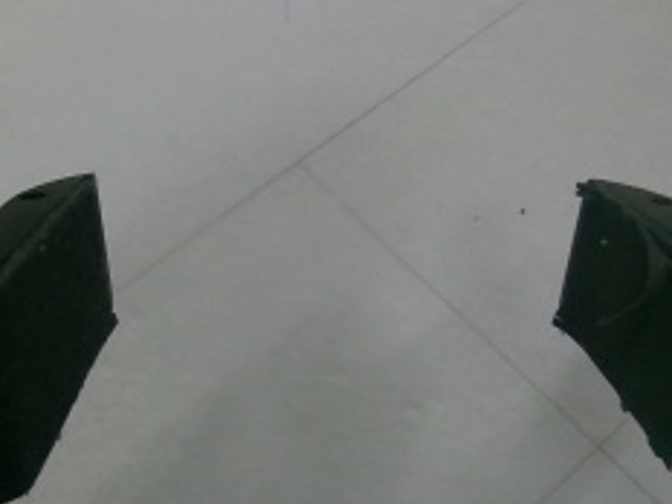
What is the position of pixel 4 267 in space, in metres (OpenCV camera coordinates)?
(-0.040, 0.002, 0.073)

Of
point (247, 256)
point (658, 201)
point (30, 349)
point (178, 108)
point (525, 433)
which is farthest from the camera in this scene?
point (178, 108)

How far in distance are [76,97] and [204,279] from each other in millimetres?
73

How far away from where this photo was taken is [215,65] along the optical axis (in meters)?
0.177

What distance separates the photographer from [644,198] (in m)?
0.097

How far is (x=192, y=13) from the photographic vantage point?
18.8 centimetres

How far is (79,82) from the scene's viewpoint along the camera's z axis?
17.7 centimetres

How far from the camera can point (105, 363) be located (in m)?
0.134

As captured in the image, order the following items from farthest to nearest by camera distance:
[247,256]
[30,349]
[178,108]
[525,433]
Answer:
1. [178,108]
2. [247,256]
3. [525,433]
4. [30,349]

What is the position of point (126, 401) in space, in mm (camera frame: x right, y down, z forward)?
(-45, 32, 130)

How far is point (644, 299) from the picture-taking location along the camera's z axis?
89 mm

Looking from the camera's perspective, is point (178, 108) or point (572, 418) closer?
point (572, 418)

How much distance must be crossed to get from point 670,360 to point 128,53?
160 millimetres

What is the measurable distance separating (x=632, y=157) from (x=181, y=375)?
115 millimetres

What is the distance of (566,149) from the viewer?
155mm

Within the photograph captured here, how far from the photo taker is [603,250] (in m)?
0.098

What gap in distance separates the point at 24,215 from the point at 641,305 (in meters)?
0.087

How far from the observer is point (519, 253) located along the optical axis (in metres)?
0.142

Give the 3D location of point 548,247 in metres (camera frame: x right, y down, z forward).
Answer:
(0.047, -0.001, 0.142)

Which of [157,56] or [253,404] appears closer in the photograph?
[253,404]

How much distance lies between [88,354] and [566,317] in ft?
0.257

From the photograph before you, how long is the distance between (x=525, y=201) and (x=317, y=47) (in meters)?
0.073

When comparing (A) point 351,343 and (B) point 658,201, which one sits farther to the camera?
(A) point 351,343
